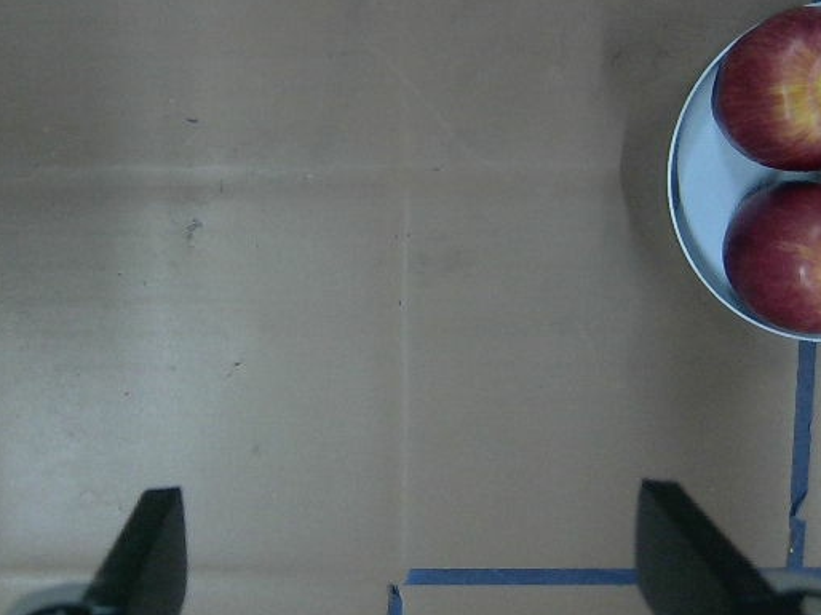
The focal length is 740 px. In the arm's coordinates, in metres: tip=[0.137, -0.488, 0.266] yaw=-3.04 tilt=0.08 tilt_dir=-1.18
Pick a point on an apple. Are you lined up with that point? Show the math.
Apple: pixel (786, 90)
Spot straight below the gripper: (385, 327)
Gap right in the image: about 0.186 m
Gap up in the image: about 0.119 m
Image right, in the arm's axes = (cos(yaw), sin(yaw)) = (cos(-3.04), sin(-3.04)) = (-0.995, -0.101)
Image up, in the arm's axes = (-sin(yaw), cos(yaw)) = (0.101, -0.995)
Move = gap right * image right + gap up * image up = 0.186 * (-0.995, -0.101) + 0.119 * (0.101, -0.995) = (-0.173, -0.137) m
Goal = tip + move = (0.137, -0.488) + (-0.173, -0.137) = (-0.036, -0.625) m
Distance to move = sqrt((-0.173)^2 + (-0.137)^2) = 0.221 m
Lined up (within 0.02 m)? 0.221 >= 0.02, so no
